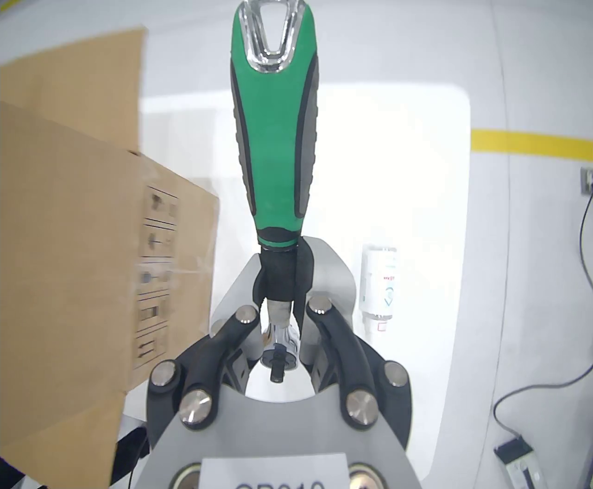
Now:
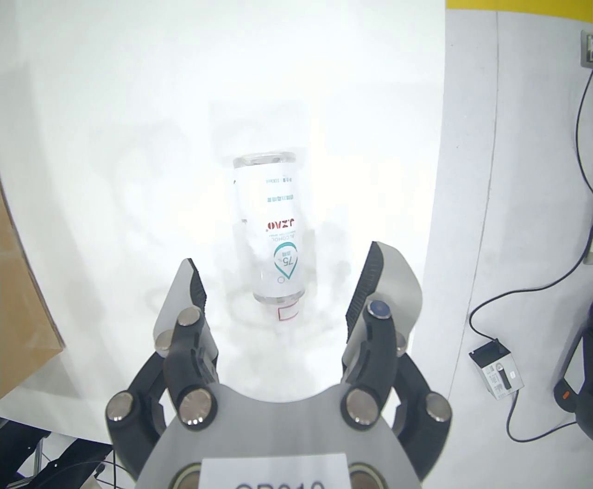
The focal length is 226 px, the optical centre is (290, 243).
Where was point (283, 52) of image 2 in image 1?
[392, 203]
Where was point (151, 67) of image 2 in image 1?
[330, 198]
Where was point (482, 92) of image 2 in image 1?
[495, 209]
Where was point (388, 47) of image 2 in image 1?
[439, 208]
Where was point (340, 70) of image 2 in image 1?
[417, 214]
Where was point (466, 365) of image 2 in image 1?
[490, 462]
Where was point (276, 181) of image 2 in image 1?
[390, 259]
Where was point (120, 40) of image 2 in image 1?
[318, 183]
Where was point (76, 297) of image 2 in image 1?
hidden
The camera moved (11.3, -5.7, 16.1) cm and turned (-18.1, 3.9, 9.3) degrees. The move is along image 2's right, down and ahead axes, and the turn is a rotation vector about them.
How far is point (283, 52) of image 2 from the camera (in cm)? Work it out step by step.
Match in image 1: (392, 203)
Lens distortion: too large to triangulate
Estimated depth ≈ 13.5 cm
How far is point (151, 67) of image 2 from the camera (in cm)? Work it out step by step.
Match in image 1: (330, 198)
Lens distortion: too large to triangulate
Estimated depth ≈ 14.3 cm
